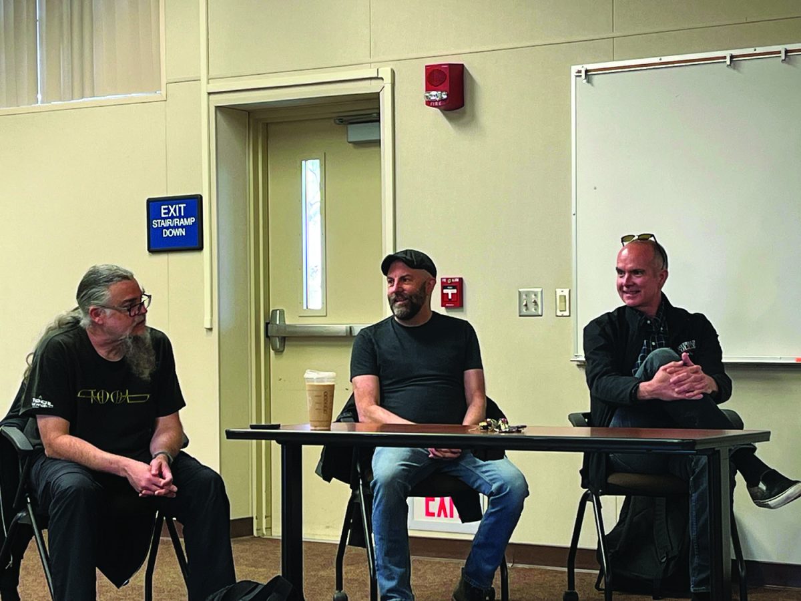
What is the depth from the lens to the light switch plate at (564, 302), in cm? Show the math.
Edges: (563, 288), (563, 317)
Actual span across the line of sight ≈ 11.5 cm
Apparent span = 317 - 288 = 29 px
Focal length ≈ 1120 px
Distance = focal length · actual span / apparent span = 1120 · 11.5 / 29 = 444.1 cm
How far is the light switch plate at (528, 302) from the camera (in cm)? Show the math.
Edges: (530, 288), (530, 317)
Actual span across the line of sight ≈ 11.7 cm
Apparent span = 317 - 288 = 29 px
Distance = focal length · actual span / apparent span = 1120 · 11.7 / 29 = 451.9 cm
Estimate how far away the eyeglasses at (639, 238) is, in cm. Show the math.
Edges: (620, 240), (656, 237)
Actual span across the line of sight ≈ 12.6 cm
Apparent span = √((656 - 620)² + (240 - 237)²) = 36 px
Distance = focal length · actual span / apparent span = 1120 · 12.6 / 36 = 392.0 cm
